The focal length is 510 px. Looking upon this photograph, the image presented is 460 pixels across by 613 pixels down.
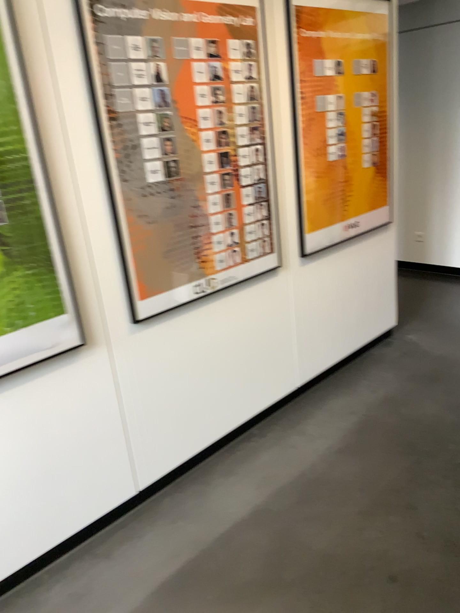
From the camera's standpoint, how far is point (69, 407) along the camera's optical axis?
196cm

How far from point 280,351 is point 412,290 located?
2.23 m

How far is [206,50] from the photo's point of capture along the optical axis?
2109mm

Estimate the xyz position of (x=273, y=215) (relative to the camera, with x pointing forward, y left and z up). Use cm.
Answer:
(259, -22, 43)

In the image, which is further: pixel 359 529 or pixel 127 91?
pixel 359 529

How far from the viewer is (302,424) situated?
276cm

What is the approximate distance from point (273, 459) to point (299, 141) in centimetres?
161

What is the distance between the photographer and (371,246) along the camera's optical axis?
332 centimetres

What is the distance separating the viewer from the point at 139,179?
199cm

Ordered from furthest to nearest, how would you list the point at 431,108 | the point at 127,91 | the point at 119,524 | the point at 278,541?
1. the point at 431,108
2. the point at 119,524
3. the point at 278,541
4. the point at 127,91

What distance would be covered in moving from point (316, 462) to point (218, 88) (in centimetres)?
176

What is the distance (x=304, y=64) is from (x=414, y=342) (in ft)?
6.61

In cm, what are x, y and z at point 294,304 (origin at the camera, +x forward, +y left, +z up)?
(286, -37, -2)

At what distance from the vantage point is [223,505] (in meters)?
2.25

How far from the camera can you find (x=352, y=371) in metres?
3.25

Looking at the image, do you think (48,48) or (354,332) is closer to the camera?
(48,48)

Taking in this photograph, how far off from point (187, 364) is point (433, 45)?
3700 millimetres

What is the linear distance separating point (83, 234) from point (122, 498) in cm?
115

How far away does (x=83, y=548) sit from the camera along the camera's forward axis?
82.2 inches

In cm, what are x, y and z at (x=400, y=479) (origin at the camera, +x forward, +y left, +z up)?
(228, -76, -80)

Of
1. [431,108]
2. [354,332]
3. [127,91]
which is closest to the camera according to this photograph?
[127,91]

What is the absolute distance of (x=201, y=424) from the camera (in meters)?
2.51

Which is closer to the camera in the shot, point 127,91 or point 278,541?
point 127,91
